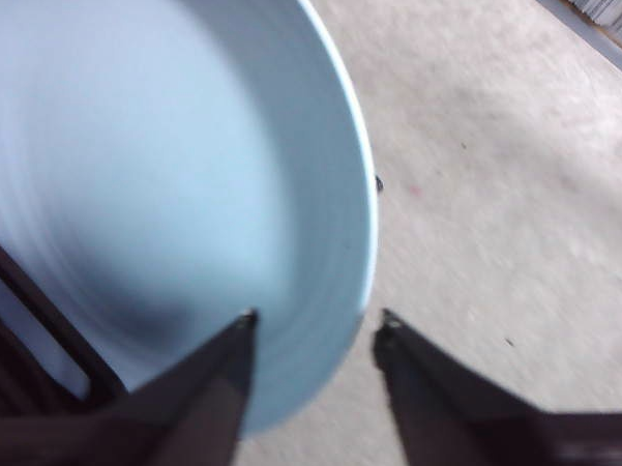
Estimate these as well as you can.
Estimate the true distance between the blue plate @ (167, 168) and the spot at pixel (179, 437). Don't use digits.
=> Five inches
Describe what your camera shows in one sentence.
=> A light blue plate sits on a pale, speckled surface, with dark gripper fingers at the bottom and a dark object partly in view at the lower left.
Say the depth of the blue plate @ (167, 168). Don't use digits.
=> Seven inches
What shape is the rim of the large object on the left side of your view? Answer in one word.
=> Round
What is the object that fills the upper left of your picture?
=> A light blue plate
